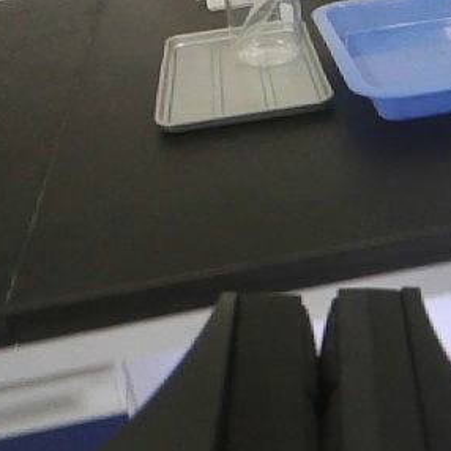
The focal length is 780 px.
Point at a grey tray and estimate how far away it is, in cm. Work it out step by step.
Location: (207, 70)
Endpoints: (158, 86), (317, 62)
Span in the image = √((317 - 158)² + (86 - 62)²) = 161 px
Real span ≈ 14.5 cm
Depth = focal length · real span / span in the image = 780 · 14.5 / 161 = 70.2 cm
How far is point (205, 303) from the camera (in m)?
0.44
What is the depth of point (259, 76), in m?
0.70
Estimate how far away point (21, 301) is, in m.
0.43
